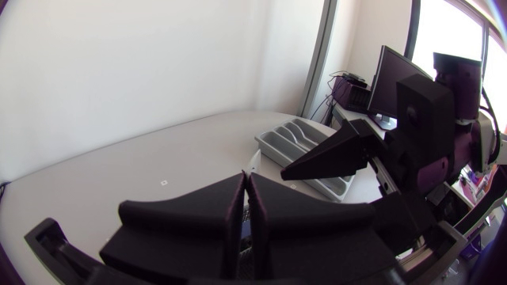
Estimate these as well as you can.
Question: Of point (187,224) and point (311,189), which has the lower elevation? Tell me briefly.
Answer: Point (311,189) is lower.

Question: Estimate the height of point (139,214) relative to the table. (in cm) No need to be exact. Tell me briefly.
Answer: Its height is 35 cm.

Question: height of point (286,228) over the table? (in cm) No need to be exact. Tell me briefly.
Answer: Its height is 36 cm.

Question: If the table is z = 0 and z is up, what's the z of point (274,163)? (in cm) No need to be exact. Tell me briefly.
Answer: It's 0 cm up.

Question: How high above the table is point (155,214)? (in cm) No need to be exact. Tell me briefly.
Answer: It's 35 cm up.

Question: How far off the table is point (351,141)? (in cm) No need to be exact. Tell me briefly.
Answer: It's 33 cm up.

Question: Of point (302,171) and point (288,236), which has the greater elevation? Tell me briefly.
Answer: It's point (288,236).

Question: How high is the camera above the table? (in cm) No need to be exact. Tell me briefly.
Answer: The camera is at 39 cm.

